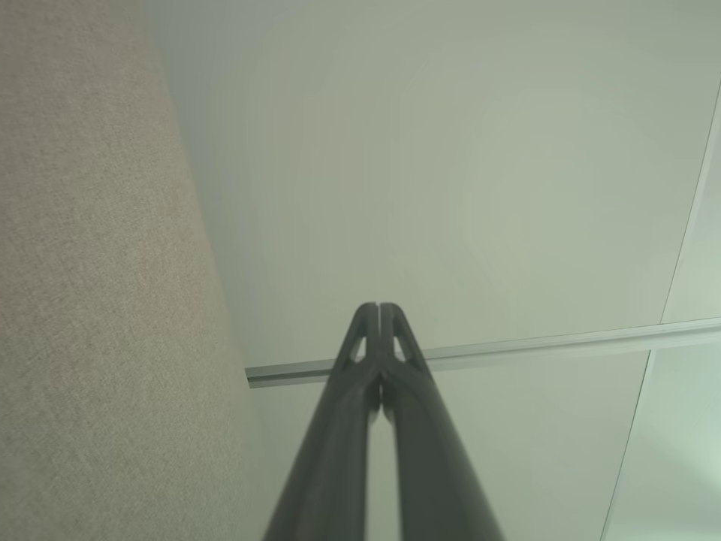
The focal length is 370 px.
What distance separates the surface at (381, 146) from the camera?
23.0 inches

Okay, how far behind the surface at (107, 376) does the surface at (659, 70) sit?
11.3 inches

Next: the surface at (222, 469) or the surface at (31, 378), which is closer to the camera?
The surface at (31, 378)

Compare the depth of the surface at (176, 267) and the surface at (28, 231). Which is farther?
The surface at (176, 267)

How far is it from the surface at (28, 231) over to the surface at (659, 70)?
29.5 inches

